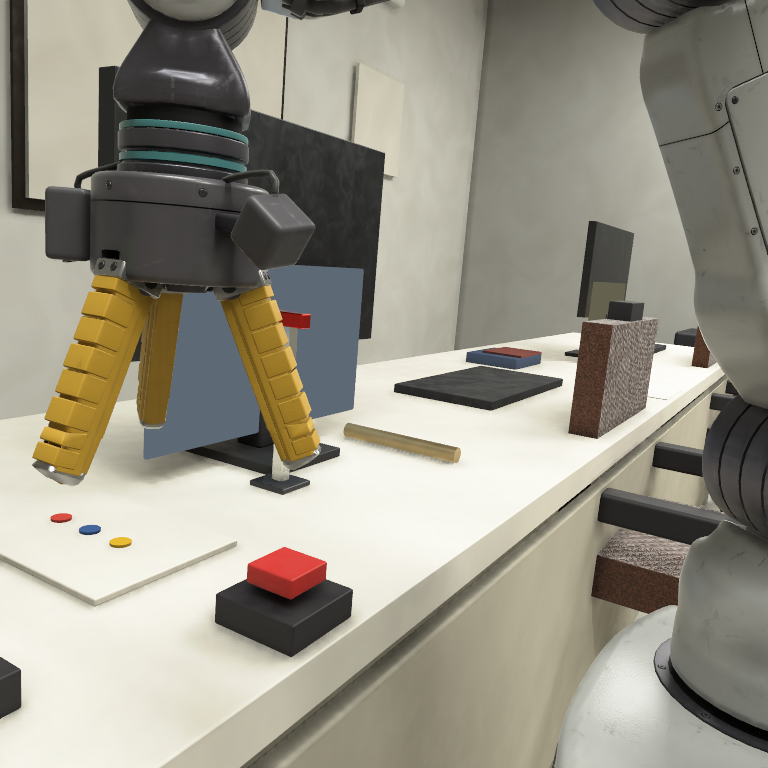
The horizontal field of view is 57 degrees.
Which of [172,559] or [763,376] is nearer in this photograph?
[763,376]

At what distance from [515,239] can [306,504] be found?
4661mm

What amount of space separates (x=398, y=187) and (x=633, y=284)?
1755mm

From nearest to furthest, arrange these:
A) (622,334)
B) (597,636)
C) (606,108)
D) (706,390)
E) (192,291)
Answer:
(192,291), (622,334), (597,636), (706,390), (606,108)

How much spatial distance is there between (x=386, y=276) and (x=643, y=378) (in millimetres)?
3027

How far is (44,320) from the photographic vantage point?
103.06 inches

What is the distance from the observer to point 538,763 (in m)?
1.284

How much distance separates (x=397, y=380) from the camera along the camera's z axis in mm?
1915

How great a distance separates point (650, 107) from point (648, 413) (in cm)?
142.0

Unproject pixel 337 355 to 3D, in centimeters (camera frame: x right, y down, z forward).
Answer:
(-8.2, -5.0, 124.4)

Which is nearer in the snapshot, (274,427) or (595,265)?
(274,427)

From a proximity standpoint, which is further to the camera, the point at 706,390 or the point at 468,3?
the point at 468,3

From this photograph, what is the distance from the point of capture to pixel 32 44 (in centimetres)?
237.1

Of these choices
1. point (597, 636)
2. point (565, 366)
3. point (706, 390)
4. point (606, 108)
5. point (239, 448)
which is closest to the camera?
point (239, 448)

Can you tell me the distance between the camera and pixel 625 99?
15.652 ft

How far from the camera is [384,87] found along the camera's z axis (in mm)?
4172

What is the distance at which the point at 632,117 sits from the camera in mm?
4760

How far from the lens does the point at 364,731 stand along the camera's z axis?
2.201 ft

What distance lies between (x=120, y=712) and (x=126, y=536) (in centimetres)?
29.1

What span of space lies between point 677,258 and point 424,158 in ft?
5.960

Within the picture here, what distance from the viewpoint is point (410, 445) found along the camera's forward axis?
1194mm

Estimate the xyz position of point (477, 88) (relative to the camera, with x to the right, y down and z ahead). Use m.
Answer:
(0.697, -2.202, 5.271)

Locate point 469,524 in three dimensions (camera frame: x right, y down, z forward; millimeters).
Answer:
(108, 177, 893)
